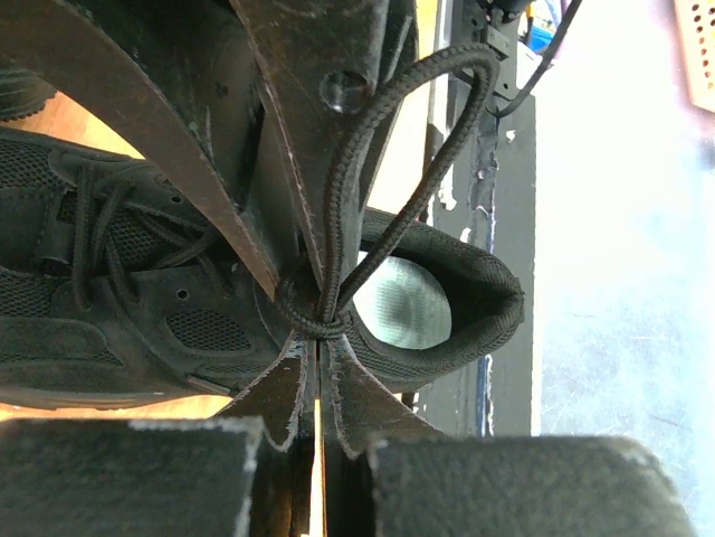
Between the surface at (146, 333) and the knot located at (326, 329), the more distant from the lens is the surface at (146, 333).
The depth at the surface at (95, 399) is 18 cm.
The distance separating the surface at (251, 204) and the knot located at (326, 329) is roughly 4 cm.
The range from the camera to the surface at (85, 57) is 7 cm.
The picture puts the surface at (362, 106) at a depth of 8 cm.
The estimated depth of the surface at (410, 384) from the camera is 20 cm.
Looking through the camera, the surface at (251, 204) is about 11 cm away.
